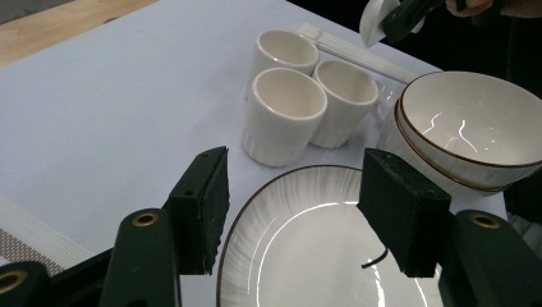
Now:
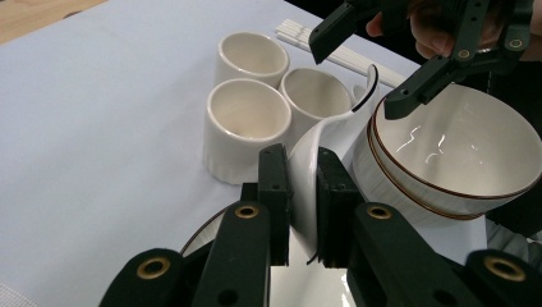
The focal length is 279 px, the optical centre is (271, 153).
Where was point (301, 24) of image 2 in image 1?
[319, 28]
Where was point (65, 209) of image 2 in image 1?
[125, 184]
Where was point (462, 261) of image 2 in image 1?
hidden
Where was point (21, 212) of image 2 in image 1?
[87, 186]
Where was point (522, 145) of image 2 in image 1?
[540, 124]
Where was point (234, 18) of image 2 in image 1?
[257, 22]
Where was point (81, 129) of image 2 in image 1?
[131, 117]
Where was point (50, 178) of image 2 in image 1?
[109, 158]
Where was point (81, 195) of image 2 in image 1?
[137, 172]
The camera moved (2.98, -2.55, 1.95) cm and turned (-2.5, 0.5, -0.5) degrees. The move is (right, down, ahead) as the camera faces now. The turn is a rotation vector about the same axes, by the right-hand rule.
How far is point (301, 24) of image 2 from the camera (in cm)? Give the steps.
Same point in image 1: (319, 28)
Lens distortion: small
With the camera's turn undone = (319, 28) rotated by (2.5, -0.5, 0.5) degrees = (319, 14)
Disparity in x = 319 − 301 = 18 px
Pixels from centre = 319 − 271 = 48 px
Depth = (focal length × move right − pixels from centre × move ahead) ÷ disparity = (279 × 2.98 − 48 × 1.95) ÷ 18 = (831.42 − 93.6) ÷ 18 = 737.82 ÷ 18 = 41.0 cm
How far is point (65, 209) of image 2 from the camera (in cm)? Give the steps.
Same point in image 1: (125, 184)
Lens distortion: small
With the camera's turn undone = (125, 184) rotated by (2.5, -0.5, 0.5) degrees = (122, 171)
Disparity in x = 122 − 65 = 57 px
Pixels from centre = 122 − 271 = -149 px
Depth = (focal length × move right − pixels from centre × move ahead) ÷ disparity = (279 × 2.98 − (-149) × 1.95) ÷ 57 = (831.42 − (-290.55)) ÷ 57 = 1121.97 ÷ 57 = 19.7 cm
